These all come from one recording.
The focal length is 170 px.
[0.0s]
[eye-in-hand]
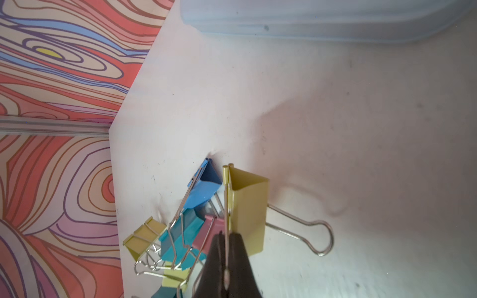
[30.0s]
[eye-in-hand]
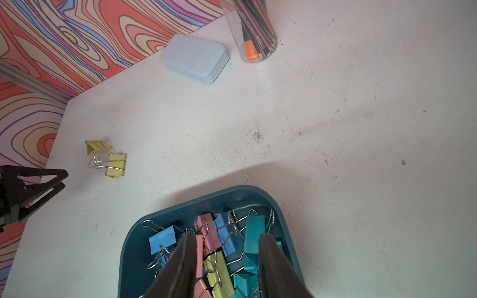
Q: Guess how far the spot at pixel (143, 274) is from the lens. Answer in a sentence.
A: I'd say 0.281m.
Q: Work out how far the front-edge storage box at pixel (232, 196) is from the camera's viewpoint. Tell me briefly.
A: Around 0.236m.
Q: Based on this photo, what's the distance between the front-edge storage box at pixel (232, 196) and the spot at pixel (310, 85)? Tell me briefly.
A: Close to 0.232m.
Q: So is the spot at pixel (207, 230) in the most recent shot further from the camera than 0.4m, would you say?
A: No
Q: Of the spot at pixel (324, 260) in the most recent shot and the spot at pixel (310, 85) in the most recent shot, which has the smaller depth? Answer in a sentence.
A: That would be the spot at pixel (324, 260) in the most recent shot.
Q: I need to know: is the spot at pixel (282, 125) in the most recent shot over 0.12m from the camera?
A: Yes
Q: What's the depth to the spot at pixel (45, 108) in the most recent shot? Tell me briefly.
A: 0.634m or so.
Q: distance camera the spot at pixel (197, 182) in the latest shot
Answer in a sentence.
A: It's roughly 0.319m from the lens.
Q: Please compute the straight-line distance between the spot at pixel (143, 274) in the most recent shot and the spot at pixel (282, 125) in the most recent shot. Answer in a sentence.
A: It's about 0.334m.
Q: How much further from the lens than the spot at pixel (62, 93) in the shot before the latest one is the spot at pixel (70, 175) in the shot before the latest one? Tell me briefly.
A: Roughly 0.096m farther from the camera.
